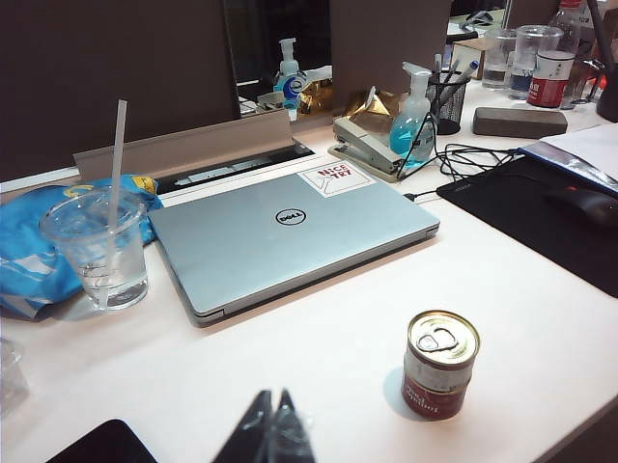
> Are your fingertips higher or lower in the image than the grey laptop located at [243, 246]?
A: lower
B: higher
A
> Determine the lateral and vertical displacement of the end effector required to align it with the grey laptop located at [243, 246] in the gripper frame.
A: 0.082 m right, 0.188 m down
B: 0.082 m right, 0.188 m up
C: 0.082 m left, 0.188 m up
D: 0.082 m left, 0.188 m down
D
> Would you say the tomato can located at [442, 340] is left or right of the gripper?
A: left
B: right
B
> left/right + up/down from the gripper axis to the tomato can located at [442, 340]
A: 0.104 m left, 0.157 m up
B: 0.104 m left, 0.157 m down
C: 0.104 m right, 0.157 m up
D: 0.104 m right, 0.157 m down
D
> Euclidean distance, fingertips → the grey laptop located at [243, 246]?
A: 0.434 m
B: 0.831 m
A
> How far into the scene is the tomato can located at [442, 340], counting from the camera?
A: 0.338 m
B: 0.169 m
A
